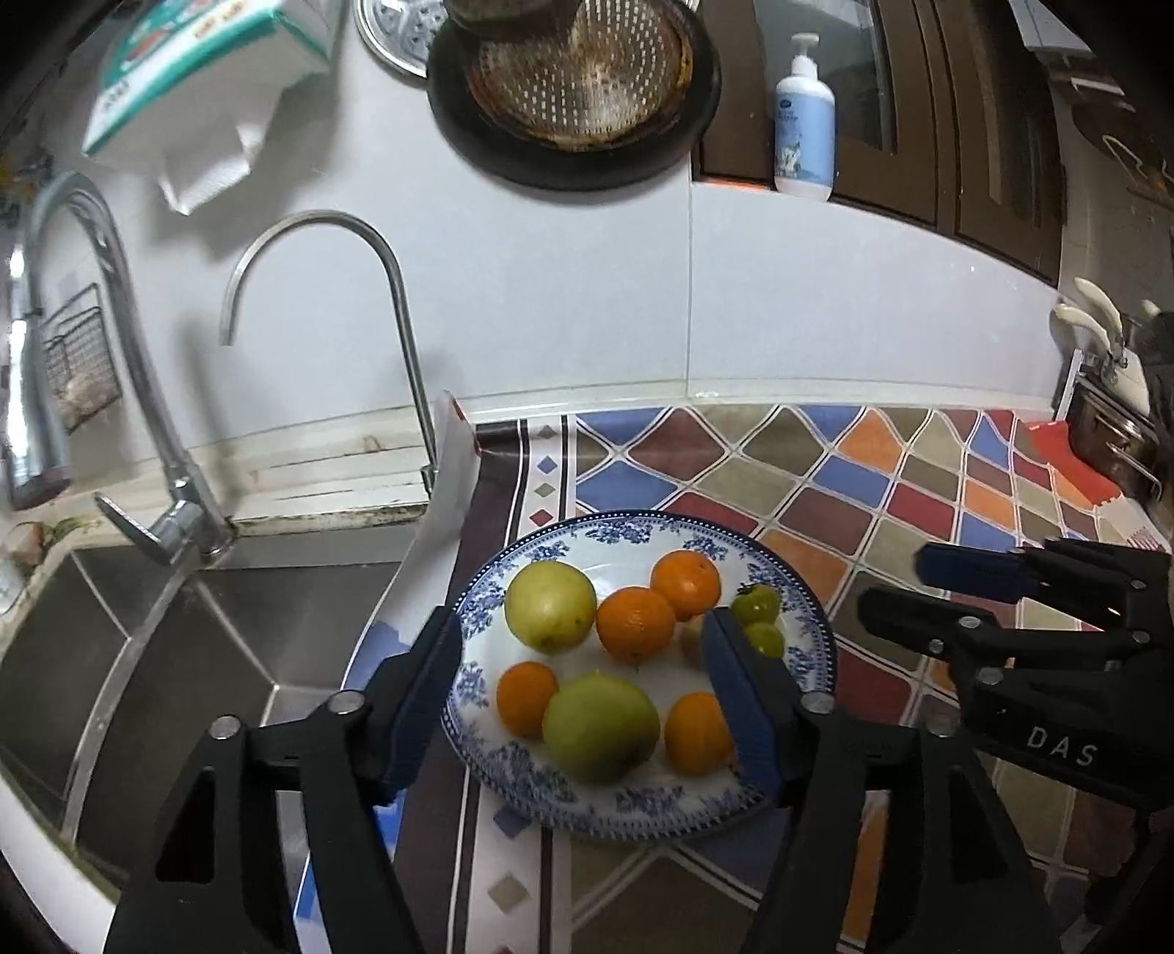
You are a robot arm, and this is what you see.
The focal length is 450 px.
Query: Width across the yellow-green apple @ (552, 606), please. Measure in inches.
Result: about 1.9 inches
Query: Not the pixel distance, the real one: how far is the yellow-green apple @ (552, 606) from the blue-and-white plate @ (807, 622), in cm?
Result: about 14.5 centimetres
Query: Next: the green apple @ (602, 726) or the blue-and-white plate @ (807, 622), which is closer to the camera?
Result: the green apple
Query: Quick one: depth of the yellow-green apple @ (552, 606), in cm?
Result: about 21.6 centimetres
